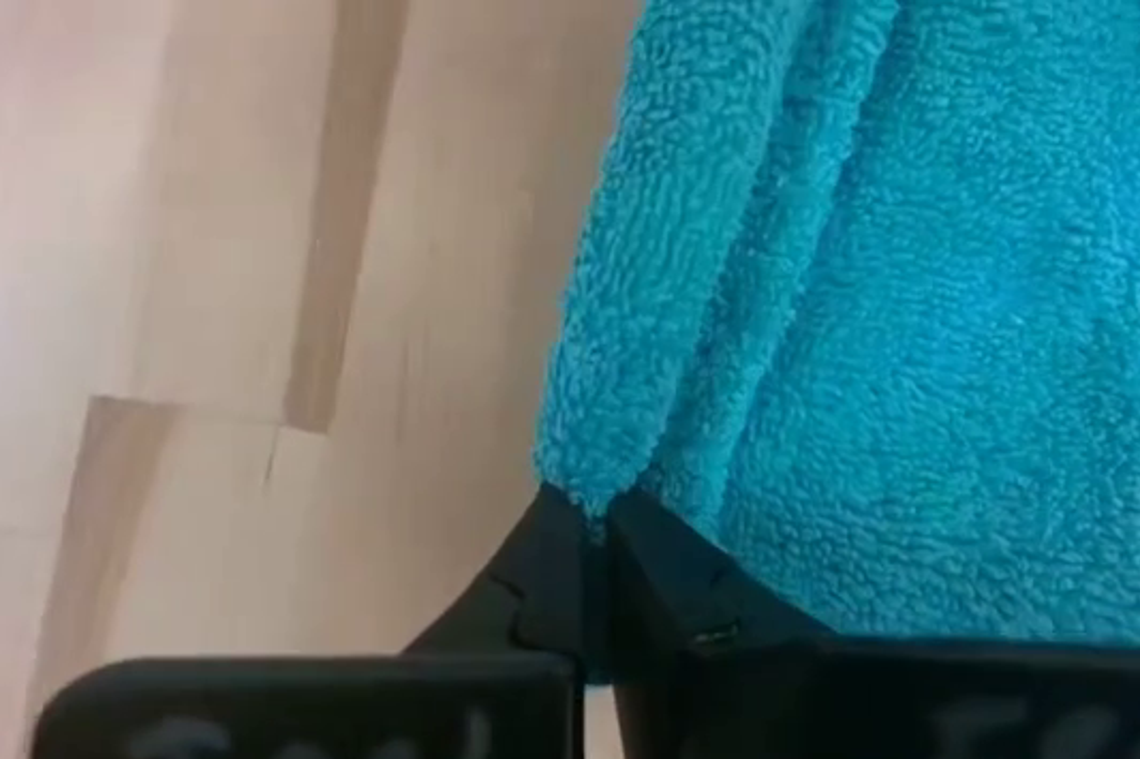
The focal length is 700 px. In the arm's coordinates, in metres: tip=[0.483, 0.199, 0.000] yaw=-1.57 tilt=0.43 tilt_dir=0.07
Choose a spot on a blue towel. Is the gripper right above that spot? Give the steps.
Blue towel: pixel (869, 360)
Where the gripper would land: (565, 496)
Error right in the image: about 0.054 m
Error up in the image: about 0.025 m
Image right, in the arm's axes = (cos(yaw), sin(yaw)) = (cos(-1.57), sin(-1.57)) = (0.001, -1.000)
Image up, in the arm's axes = (-sin(yaw), cos(yaw)) = (1.000, 0.001)
Move = error right * image right + error up * image up = 0.054 * (0.001, -1.000) + 0.025 * (1.000, 0.001) = (0.025, -0.054) m
New position = tip + move = (0.483, 0.199) + (0.025, -0.054) = (0.508, 0.145) m
Length of the move = sqrt(0.025^2 + (-0.054)^2) = 0.060 m
Lined up (within 0.02 m)? 0.060 >= 0.02, so no
